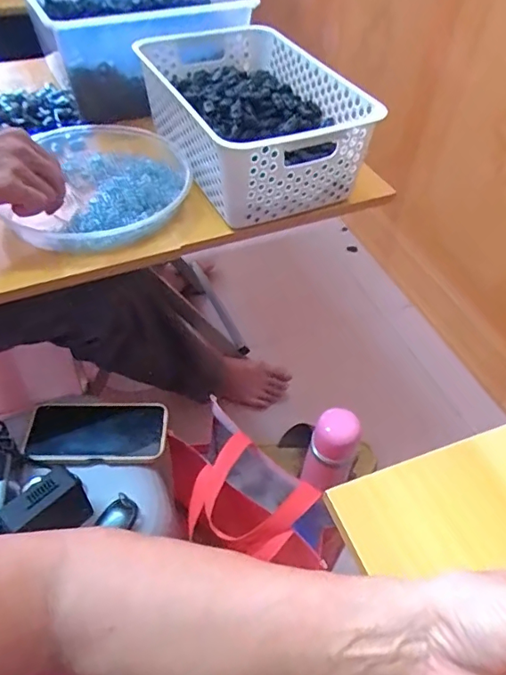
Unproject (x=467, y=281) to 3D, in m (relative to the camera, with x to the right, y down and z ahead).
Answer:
(0.429, -0.111, 1.019)

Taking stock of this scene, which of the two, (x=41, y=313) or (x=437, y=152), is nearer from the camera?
(x=41, y=313)

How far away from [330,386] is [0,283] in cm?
85.2

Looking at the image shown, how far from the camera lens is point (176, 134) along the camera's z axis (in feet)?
2.007

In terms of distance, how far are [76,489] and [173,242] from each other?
0.915ft

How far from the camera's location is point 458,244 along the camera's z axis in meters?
1.020

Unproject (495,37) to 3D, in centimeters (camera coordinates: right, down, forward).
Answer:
(40.4, -49.9, 84.8)

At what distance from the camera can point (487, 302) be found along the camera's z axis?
0.980 metres

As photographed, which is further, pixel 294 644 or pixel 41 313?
pixel 41 313

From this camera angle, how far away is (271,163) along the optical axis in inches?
20.58

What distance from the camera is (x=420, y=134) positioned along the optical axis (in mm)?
1031

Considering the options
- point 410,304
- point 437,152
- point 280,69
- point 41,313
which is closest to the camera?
point 41,313

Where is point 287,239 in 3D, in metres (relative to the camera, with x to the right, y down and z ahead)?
(0.090, -0.258, 1.337)

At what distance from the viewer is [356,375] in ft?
3.988

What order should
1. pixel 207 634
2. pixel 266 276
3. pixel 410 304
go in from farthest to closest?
pixel 266 276
pixel 410 304
pixel 207 634

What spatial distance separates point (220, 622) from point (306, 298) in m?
1.084

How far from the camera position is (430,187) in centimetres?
105.8

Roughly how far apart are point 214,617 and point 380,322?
101.7 cm

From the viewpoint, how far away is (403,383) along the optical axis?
1.182 m

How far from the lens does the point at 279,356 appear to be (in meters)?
1.225

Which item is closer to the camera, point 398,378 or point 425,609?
point 425,609

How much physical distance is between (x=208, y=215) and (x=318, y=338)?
698 millimetres

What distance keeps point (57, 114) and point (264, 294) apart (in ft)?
2.274
